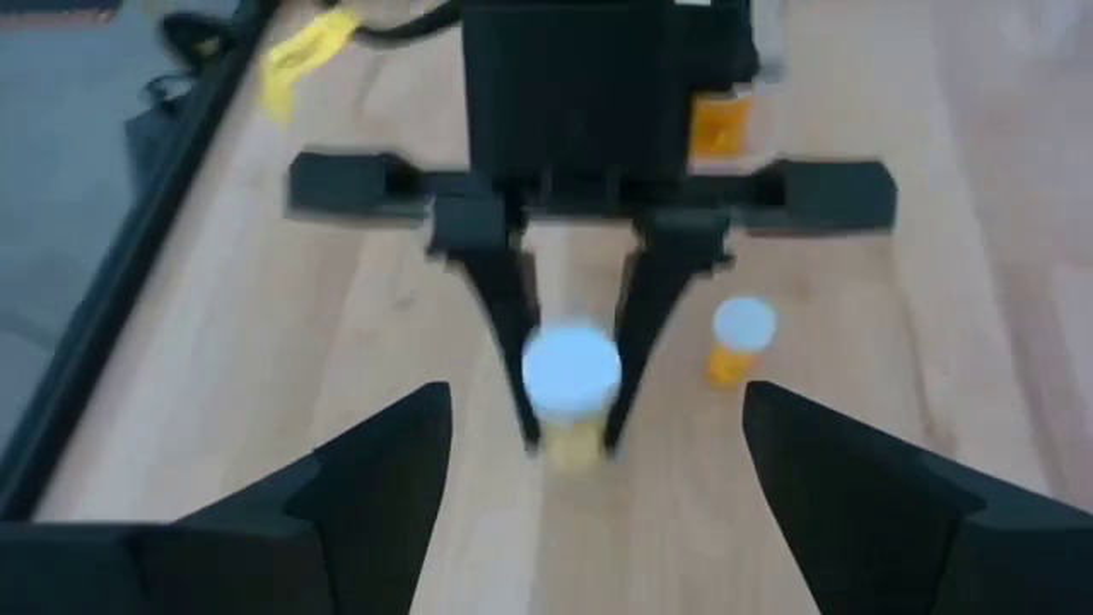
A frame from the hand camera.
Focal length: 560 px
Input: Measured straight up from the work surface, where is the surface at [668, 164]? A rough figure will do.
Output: roughly 16 centimeters
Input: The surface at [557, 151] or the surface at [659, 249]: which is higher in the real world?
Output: the surface at [557, 151]
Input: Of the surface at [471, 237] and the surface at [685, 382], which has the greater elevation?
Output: the surface at [471, 237]
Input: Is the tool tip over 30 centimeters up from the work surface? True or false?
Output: false
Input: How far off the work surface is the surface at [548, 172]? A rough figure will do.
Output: roughly 16 centimeters
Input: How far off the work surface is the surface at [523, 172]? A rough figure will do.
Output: roughly 16 centimeters
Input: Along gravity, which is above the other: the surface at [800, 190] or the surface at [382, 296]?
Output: the surface at [800, 190]
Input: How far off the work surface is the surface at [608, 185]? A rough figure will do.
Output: roughly 16 centimeters
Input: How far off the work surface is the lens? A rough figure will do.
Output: roughly 29 centimeters
